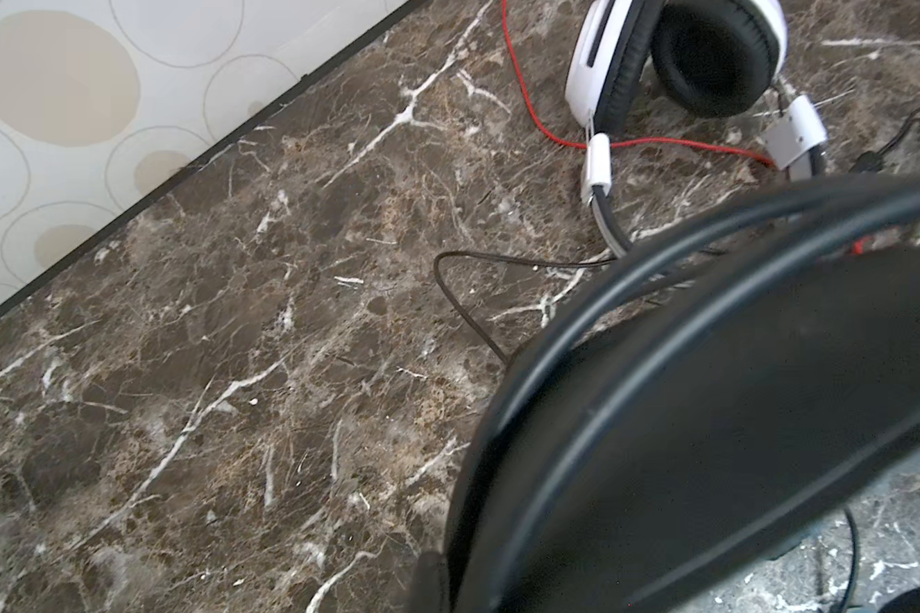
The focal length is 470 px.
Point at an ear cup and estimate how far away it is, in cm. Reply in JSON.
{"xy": [713, 44], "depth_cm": 34.0}
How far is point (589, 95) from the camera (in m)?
0.352
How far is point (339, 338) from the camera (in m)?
0.381
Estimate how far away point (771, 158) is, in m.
0.387
